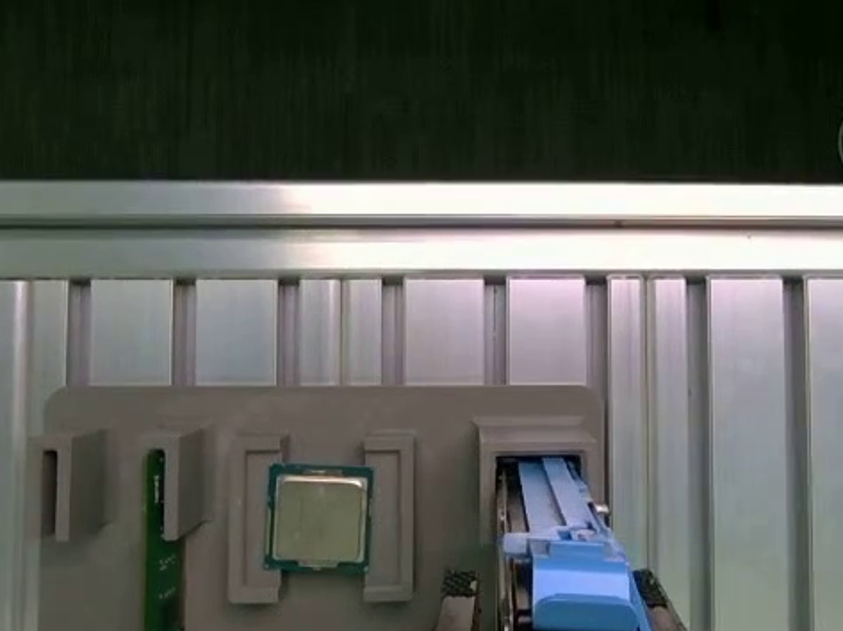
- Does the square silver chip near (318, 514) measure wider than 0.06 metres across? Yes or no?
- no
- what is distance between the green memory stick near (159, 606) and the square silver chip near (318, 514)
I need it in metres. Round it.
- 0.06 metres
